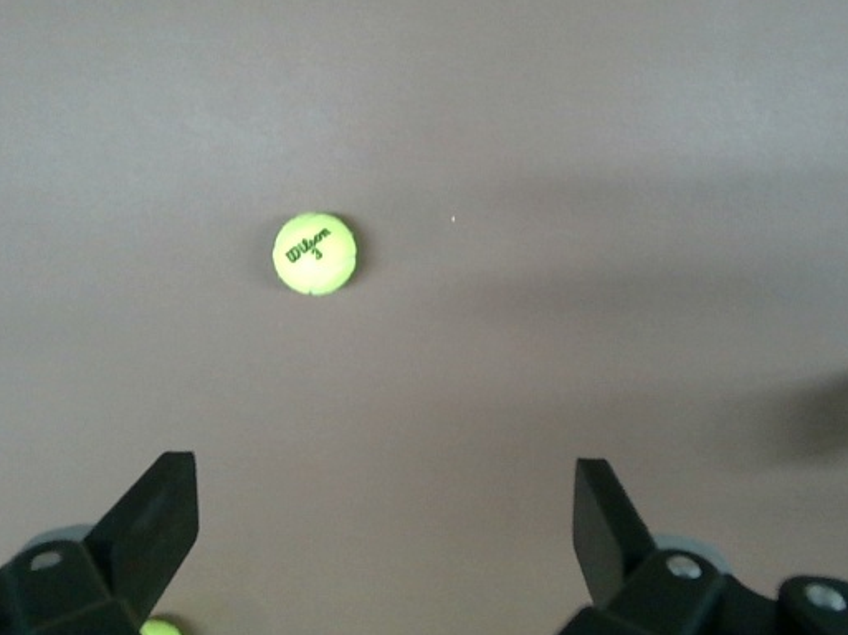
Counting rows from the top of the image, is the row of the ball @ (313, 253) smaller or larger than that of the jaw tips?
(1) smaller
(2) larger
(1) smaller

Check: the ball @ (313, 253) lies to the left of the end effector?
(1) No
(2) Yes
(2) Yes

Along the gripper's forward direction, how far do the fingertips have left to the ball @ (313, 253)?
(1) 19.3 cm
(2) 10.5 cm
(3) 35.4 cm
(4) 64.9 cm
(3) 35.4 cm

